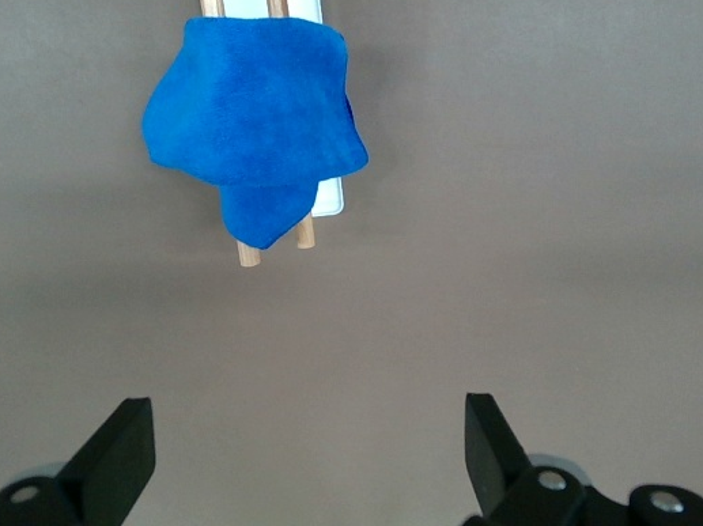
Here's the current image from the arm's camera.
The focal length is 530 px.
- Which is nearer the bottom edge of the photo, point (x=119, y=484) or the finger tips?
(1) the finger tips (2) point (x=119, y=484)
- 2
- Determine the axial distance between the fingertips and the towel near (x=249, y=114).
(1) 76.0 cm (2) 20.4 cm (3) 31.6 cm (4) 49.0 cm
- 2
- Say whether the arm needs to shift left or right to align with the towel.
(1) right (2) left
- 2
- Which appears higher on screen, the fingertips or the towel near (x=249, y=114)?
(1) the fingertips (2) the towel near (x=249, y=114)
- 2
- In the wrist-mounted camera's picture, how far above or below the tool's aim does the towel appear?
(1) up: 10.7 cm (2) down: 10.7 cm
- 1
